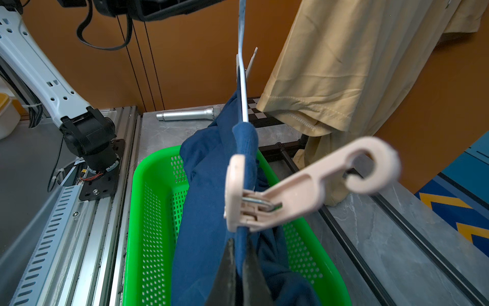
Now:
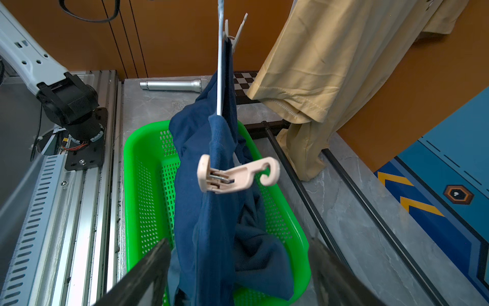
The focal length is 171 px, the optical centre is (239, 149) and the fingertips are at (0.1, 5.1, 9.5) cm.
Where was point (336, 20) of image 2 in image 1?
[349, 13]
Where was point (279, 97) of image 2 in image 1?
[292, 108]
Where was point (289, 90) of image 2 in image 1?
[304, 99]
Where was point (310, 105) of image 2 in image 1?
[330, 113]
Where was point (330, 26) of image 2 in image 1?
[342, 20]
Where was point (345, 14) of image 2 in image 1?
[359, 5]
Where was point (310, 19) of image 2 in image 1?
[319, 16]
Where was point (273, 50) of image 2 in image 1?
[282, 55]
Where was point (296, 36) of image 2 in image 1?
[305, 37]
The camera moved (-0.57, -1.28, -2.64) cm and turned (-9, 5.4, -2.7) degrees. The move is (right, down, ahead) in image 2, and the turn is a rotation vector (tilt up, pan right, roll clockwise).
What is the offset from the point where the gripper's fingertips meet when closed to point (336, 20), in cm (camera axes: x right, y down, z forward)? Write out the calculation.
In image 1: (349, 13)
Lens distortion: small
Without the rotation = (349, 13) rotated by (9, -5.4, 2.7) degrees = (349, -21)
Shift in y = -21 − 20 = -41 px
Pixels from centre = -21 − 149 = -170 px
Depth = (focal length × move down − pixels from centre × move ahead) ÷ shift = (171 × (-1.28) − (-170) × (-2.64)) ÷ (-41) = (-218.88 − 448.8) ÷ (-41) = -667.68 ÷ (-41) = 16.3 cm
Right of the camera ≈ 9.3 cm
Down from the camera ≈ -11.4 cm
From the fingertips = (right, down, depth) − fingertips = (9.3, -11.4, 16.3) − (0.1, 5.1, 9.5) = (9.2, -16.5, 6.8) cm
Would the fingertips close on that exact spot? no
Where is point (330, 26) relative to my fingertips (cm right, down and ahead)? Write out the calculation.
In image 1: (342, 20)
Lens distortion: small
Without the rotation = (342, 20) rotated by (9, -5.4, 2.7) degrees = (341, -13)
Shift in y = -13 − 26 = -39 px
Pixels from centre = -13 − 149 = -162 px
Depth = (focal length × move down − pixels from centre × move ahead) ÷ shift = (171 × (-1.28) − (-162) × (-2.64)) ÷ (-39) = (-218.88 − 427.68) ÷ (-39) = -646.56 ÷ (-39) = 16.6 cm
Right of the camera ≈ 8.8 cm
Down from the camera ≈ -11.1 cm
From the fingertips = (right, down, depth) − fingertips = (8.8, -11.1, 16.6) − (0.1, 5.1, 9.5) = (8.7, -16.2, 7.1) cm
Would the fingertips close on that exact spot? no
